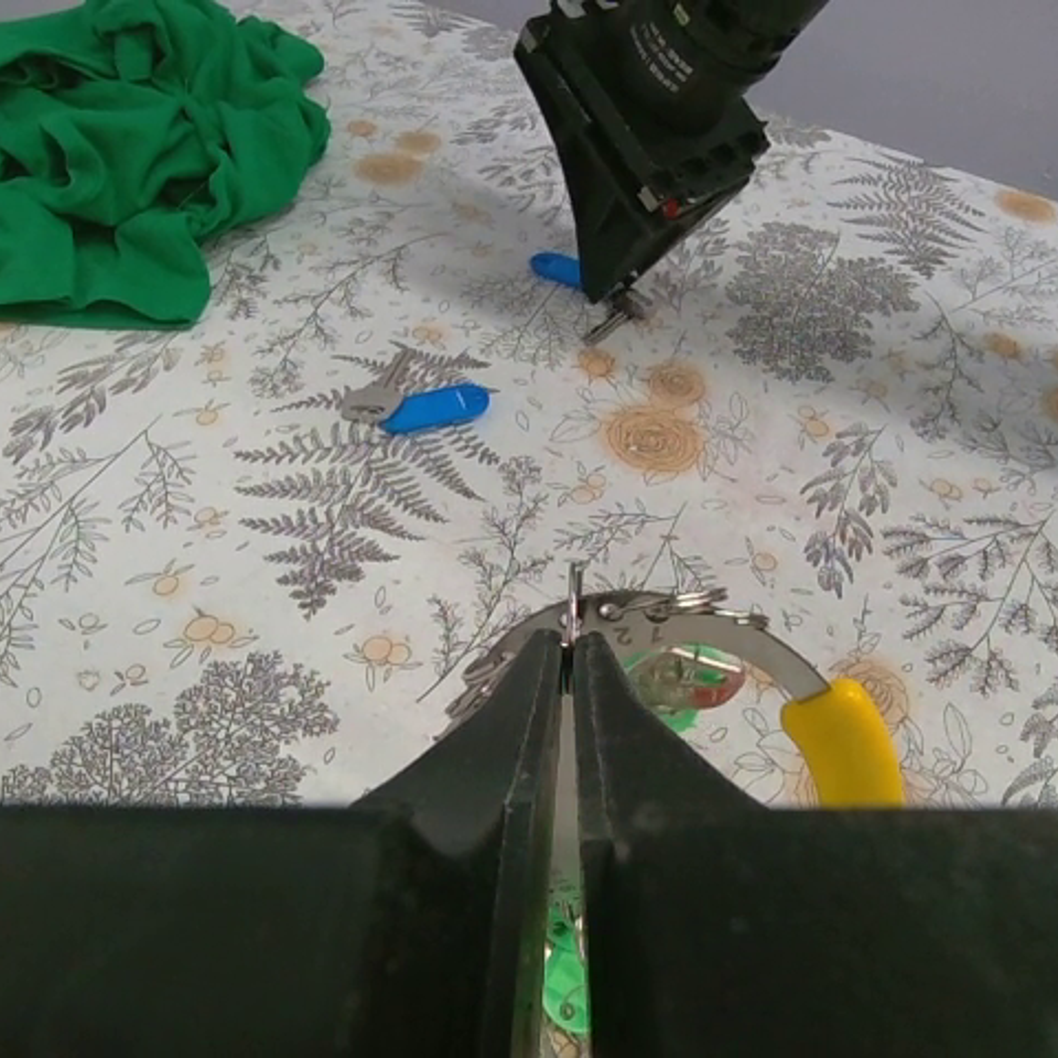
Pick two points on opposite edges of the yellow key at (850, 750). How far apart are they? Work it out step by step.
Physical span ≈ 1.6 cm
Endpoints: (810, 770), (889, 732)
Span in the image = √((889 - 810)² + (770 - 732)²) = 88 px
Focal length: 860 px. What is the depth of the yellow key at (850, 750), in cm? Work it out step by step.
Distance from the camera = focal length × physical span / span in the image = 860 × 1.6 / 88 = 15.6 cm
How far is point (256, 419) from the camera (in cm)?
35.6
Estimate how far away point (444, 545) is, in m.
0.322
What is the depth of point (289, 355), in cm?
38.5
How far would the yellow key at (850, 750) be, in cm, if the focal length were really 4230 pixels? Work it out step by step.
Distance from the camera = focal length × physical span / span in the image = 4230 × 1.6 / 88 = 76.9 cm
